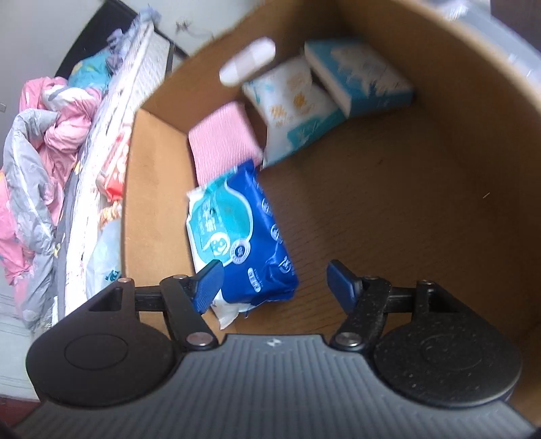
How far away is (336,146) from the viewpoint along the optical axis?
0.24 meters

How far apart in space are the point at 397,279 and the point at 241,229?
0.433 ft

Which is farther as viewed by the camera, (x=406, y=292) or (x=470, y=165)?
(x=470, y=165)

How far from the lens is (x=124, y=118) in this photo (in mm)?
759

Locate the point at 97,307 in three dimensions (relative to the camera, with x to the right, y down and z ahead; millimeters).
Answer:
(-59, 34, 64)

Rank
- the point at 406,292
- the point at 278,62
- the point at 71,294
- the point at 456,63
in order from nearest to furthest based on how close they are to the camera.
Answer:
the point at 406,292 < the point at 456,63 < the point at 278,62 < the point at 71,294

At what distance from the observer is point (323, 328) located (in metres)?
0.19

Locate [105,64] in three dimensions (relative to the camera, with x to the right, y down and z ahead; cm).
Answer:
(-96.5, -80.6, 103.4)

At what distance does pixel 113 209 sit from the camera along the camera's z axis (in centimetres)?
39.9

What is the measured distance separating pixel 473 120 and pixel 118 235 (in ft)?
1.14

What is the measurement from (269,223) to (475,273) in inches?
6.72

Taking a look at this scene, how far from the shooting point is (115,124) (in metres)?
0.69

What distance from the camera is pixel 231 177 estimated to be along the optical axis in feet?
0.76

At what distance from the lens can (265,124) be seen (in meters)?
0.28

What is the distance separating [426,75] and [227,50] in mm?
216

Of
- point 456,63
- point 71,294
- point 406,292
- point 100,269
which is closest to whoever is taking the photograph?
point 406,292

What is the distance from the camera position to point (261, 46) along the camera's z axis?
0.26 m

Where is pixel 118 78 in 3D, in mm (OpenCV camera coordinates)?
(-685, -561, 852)

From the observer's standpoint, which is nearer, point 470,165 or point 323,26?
point 470,165

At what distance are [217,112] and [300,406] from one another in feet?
1.05

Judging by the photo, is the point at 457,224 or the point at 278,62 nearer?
the point at 457,224

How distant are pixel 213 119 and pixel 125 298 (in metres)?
0.27

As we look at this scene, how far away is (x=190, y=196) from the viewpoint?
0.854 feet
